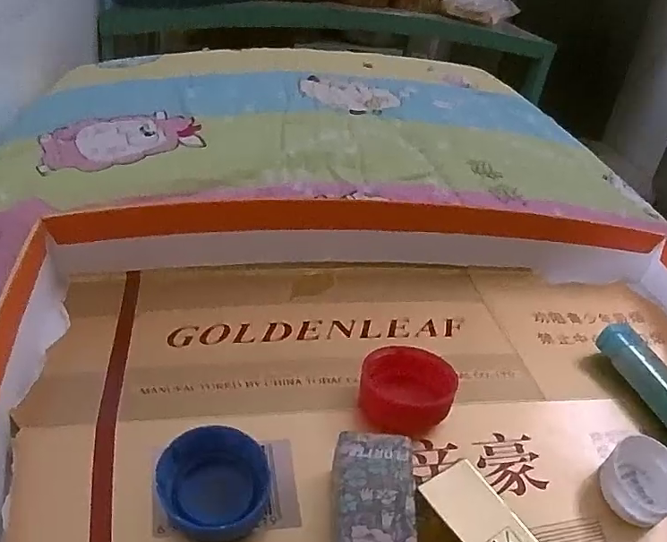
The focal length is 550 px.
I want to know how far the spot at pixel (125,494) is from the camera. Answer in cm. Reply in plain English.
Approximately 13.4 cm.
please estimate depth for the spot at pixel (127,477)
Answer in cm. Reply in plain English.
Maybe 13.8 cm.
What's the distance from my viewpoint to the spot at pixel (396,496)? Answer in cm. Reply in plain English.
The depth is 12.4 cm.
